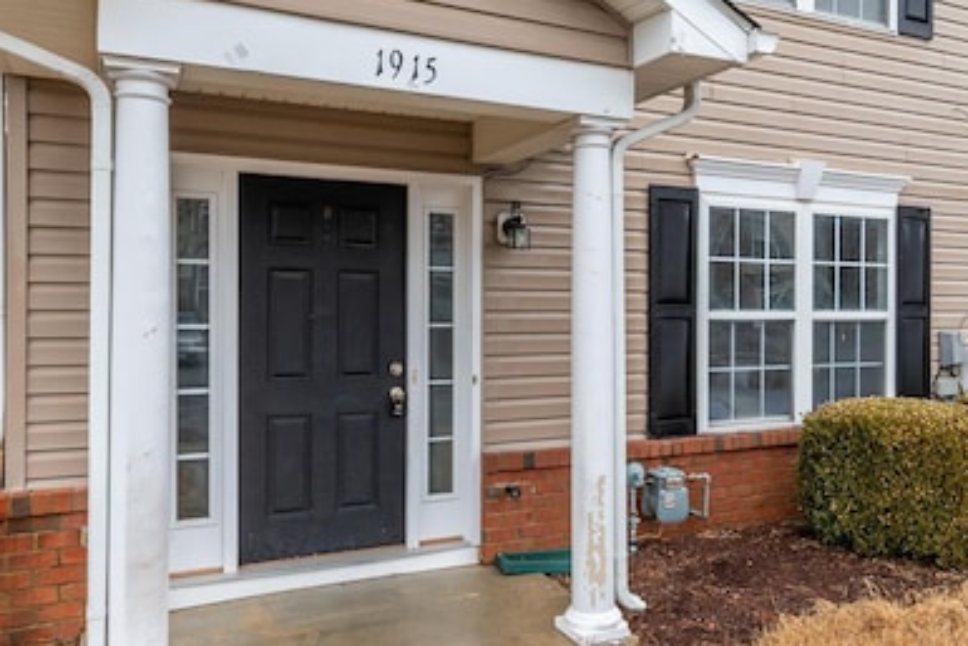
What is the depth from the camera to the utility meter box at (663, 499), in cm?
493.4
